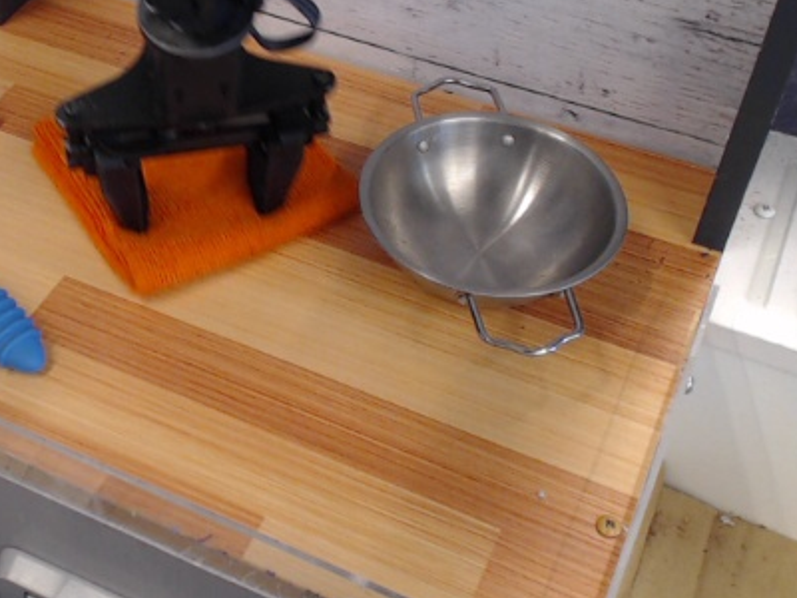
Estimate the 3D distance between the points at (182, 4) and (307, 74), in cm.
7.4
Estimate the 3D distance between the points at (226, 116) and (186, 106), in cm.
1.6
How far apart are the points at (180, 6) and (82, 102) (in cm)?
6.4
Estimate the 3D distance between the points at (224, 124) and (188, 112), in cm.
2.8
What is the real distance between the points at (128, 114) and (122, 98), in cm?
0.8
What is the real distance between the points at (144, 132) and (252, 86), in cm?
4.4
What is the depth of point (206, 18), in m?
0.387
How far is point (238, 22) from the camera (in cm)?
39.9
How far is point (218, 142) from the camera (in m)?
0.459
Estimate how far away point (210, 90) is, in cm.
42.4
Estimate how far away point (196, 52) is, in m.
0.394
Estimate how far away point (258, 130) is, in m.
0.458
